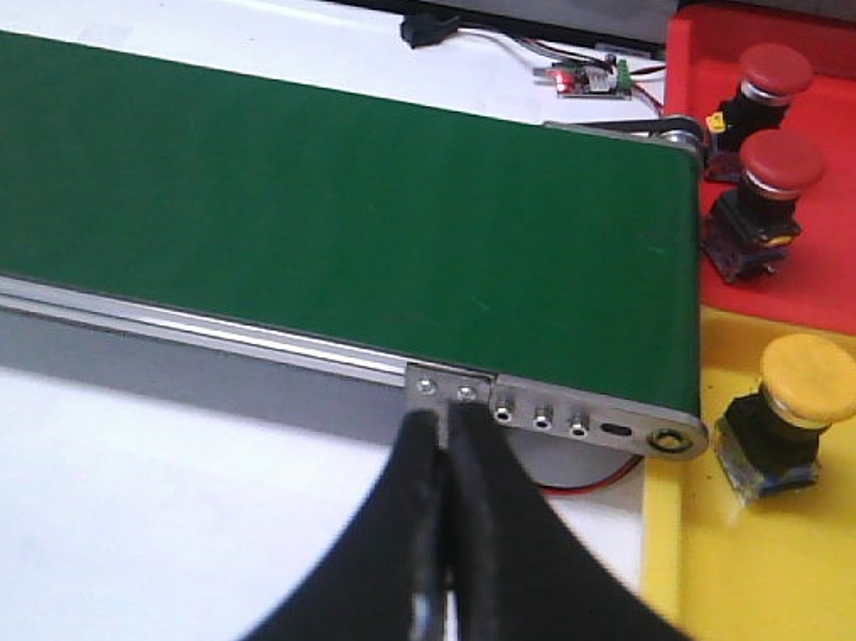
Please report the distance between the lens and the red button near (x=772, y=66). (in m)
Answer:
It's about 0.428 m away.
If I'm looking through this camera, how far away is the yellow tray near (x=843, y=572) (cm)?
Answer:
That's 33.5 cm.
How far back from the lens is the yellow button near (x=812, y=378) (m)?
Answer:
Estimated at 0.306 m.
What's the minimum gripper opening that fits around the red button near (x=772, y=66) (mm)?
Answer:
Roughly 36 mm.
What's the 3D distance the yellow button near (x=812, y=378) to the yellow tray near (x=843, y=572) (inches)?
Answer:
They're about 3.6 in apart.
